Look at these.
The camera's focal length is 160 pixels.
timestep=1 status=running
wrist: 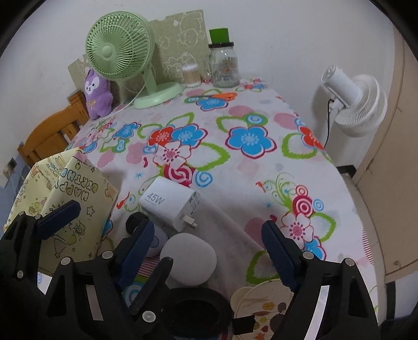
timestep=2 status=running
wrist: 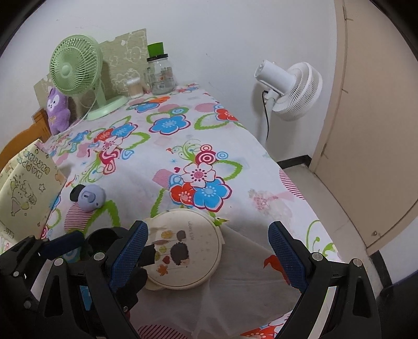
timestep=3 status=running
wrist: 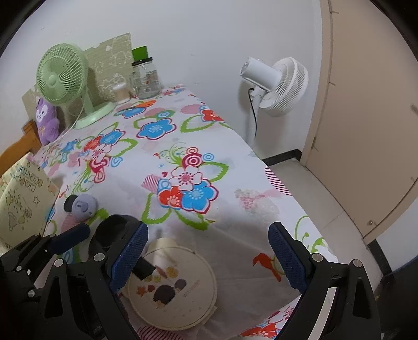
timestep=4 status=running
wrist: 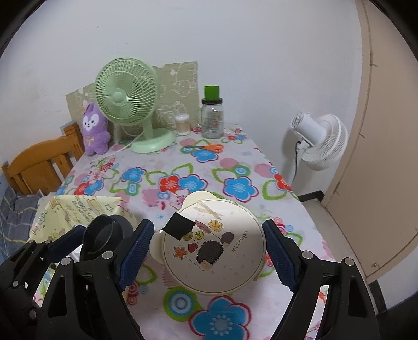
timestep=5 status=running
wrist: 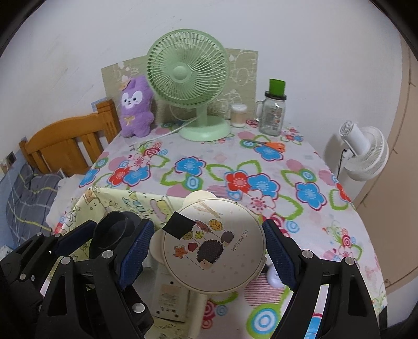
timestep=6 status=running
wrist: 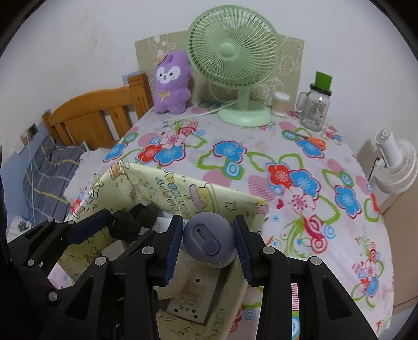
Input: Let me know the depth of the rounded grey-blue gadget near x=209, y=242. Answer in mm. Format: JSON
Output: {"value_mm": 103}
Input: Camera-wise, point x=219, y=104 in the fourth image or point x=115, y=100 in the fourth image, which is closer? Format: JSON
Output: {"value": "point x=115, y=100 in the fourth image"}
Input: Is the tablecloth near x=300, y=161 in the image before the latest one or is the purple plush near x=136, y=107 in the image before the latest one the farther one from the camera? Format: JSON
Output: {"value": "purple plush"}
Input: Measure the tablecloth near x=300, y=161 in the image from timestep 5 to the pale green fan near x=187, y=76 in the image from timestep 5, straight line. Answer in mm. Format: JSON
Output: {"value_mm": 362}
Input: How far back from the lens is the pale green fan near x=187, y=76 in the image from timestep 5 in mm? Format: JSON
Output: {"value_mm": 308}
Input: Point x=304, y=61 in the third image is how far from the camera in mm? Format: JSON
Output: {"value_mm": 623}
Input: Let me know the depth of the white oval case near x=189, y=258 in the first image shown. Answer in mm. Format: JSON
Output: {"value_mm": 133}
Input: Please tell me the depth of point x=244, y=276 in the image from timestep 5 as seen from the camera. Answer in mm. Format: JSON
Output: {"value_mm": 87}
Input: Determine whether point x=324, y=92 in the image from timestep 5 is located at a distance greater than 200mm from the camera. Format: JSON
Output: {"value": true}
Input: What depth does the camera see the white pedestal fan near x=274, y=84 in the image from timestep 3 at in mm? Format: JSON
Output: {"value_mm": 514}
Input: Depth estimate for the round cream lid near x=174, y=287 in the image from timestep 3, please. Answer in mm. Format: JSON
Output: {"value_mm": 101}
